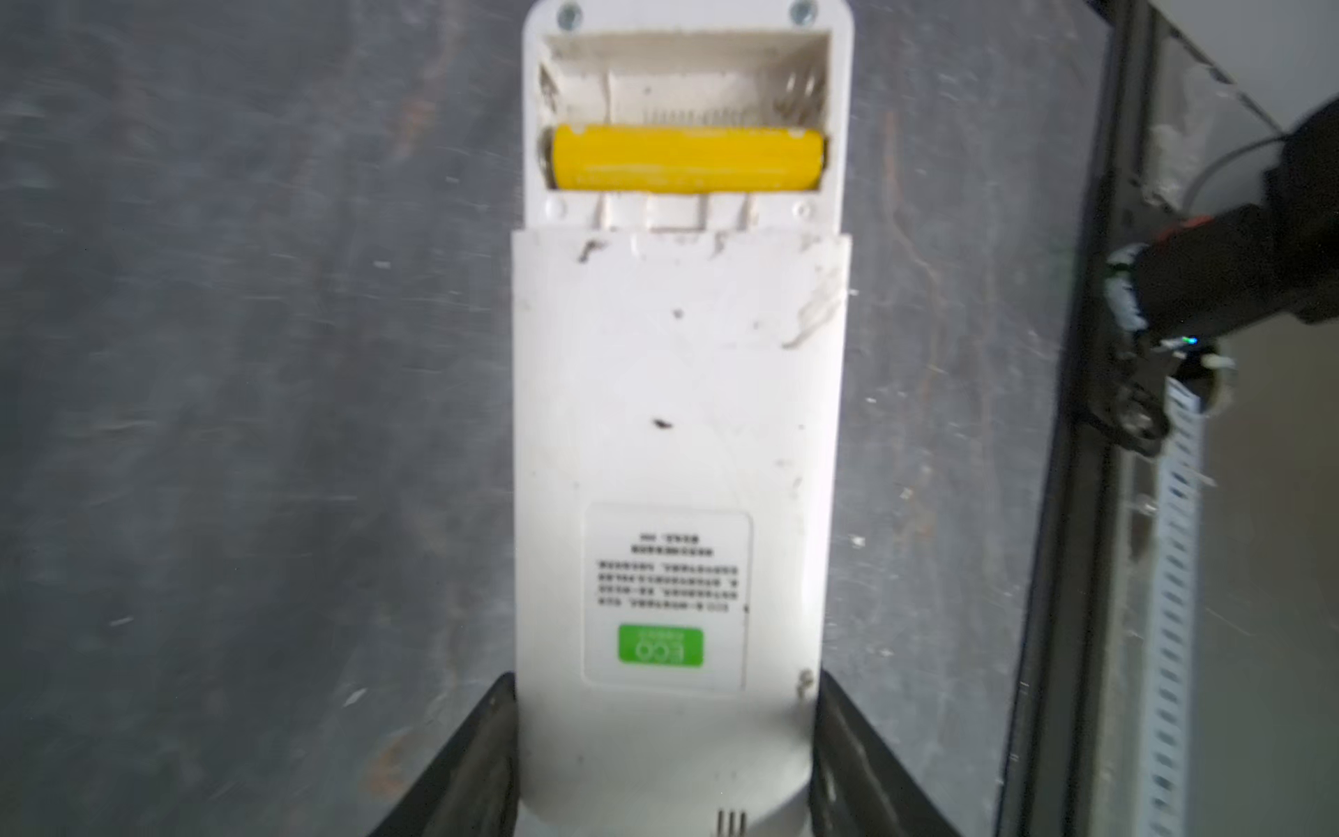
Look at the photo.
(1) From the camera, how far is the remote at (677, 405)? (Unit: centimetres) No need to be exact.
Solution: 8
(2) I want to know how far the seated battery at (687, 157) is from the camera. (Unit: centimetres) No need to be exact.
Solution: 7
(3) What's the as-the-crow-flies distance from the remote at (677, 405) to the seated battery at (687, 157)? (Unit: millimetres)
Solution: 37
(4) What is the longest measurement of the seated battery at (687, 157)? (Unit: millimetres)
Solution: 44
